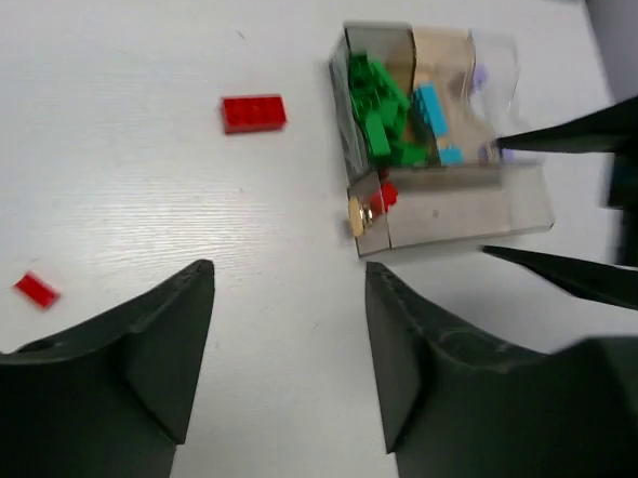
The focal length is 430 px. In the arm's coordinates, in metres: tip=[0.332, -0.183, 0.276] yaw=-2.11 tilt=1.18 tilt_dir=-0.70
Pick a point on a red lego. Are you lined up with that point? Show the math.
Red lego: pixel (244, 113)
Spot straight below the gripper: (194, 312)
Error right in the picture ≈ 0.033 m
Error up in the picture ≈ 0.192 m
Picture right, in the arm's axes = (cos(yaw), sin(yaw)) = (cos(-2.11), sin(-2.11)) = (-0.513, -0.858)
Picture up, in the arm's axes = (-sin(yaw), cos(yaw)) = (0.858, -0.513)
Move = error right × picture right + error up × picture up = 0.033 × (-0.513, -0.858) + 0.192 × (0.858, -0.513) = (0.148, -0.127) m
Target = tip + move = (0.332, -0.183) + (0.148, -0.127) = (0.480, -0.310) m
Length of the move = √(0.148² + (-0.127)²) = 0.195 m
Lined up (within 0.02 m)? 0.195 ≥ 0.02, so no
